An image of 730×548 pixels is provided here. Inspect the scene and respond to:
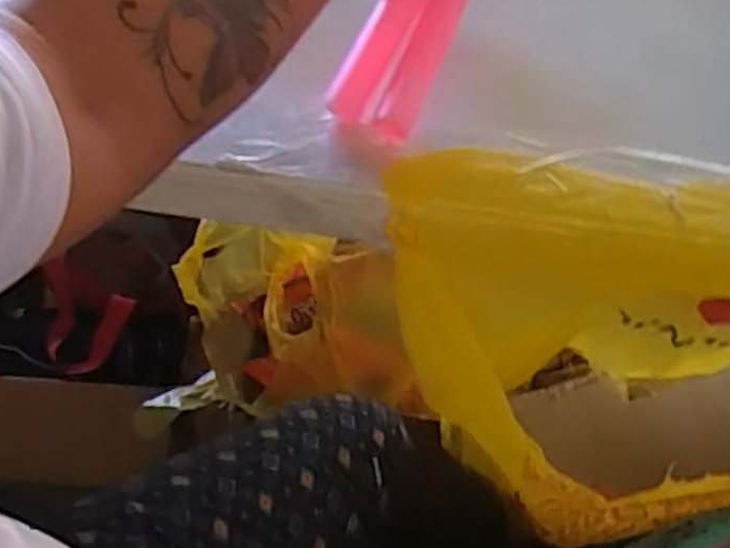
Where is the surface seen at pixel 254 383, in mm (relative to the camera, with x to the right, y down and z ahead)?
(-117, 117, 868)

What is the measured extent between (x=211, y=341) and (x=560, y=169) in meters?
0.498

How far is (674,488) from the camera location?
471mm

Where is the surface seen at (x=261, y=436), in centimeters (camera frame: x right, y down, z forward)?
(-7.2, 11.5, 57.1)

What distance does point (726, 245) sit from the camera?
1.478ft

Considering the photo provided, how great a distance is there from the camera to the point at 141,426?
792 millimetres

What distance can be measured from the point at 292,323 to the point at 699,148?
1.553 feet

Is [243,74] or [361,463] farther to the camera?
[361,463]

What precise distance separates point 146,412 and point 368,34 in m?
0.464

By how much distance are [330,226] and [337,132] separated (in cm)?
5.5

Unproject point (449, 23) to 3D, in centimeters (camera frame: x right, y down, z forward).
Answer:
(4.9, -14.5, 48.8)

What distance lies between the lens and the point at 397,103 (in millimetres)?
466

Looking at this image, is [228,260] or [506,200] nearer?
[506,200]

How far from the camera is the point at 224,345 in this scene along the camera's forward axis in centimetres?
87.6

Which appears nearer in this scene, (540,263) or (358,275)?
(540,263)

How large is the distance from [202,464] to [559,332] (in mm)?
248

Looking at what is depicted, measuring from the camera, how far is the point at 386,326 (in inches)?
32.65

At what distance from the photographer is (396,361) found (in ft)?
2.752

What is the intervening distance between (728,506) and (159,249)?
33.74 inches

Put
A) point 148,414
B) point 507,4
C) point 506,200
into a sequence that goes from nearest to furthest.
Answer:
point 506,200, point 507,4, point 148,414

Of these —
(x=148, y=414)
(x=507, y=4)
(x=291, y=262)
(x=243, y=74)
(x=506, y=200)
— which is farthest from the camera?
(x=291, y=262)

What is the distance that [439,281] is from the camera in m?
0.468

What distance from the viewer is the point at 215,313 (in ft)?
2.858
